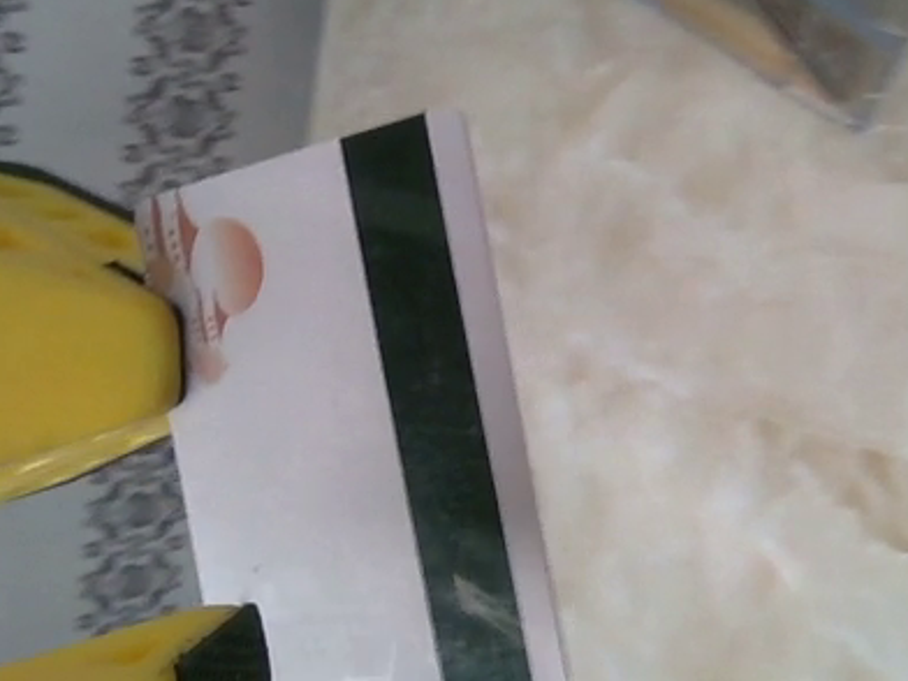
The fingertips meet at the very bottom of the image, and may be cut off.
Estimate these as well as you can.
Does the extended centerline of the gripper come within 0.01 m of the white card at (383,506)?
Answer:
No.
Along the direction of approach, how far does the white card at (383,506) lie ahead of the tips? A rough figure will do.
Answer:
0.02 m.
